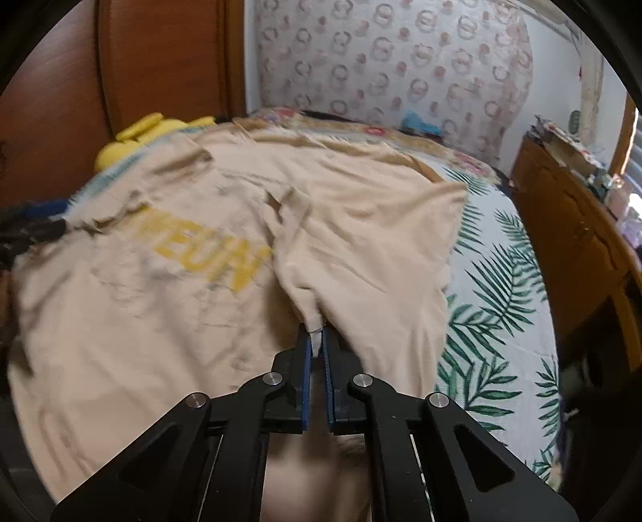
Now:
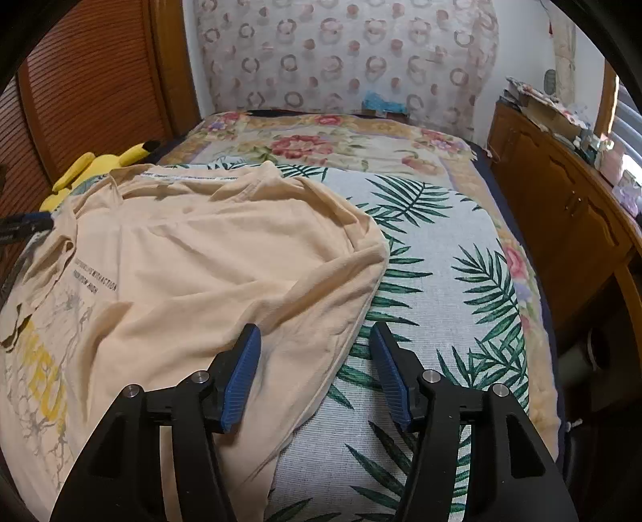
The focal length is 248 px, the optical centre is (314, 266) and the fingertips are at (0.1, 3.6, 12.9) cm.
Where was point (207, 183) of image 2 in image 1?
[339, 143]
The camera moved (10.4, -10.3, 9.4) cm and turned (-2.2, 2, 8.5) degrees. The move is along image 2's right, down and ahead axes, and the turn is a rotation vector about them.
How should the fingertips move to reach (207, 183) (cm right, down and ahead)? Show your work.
In image 1: (339, 143)
Lens distortion: too large to triangulate
Depth: about 21.5 cm
Right of the camera: about -10.4 cm
Down from the camera: about -8.0 cm
From the fingertips = (right, down, depth) - fingertips = (-10.4, -8.0, 21.5) - (0.1, 3.6, 12.9) = (-10.5, -11.6, 8.6) cm
Between the fingers? no
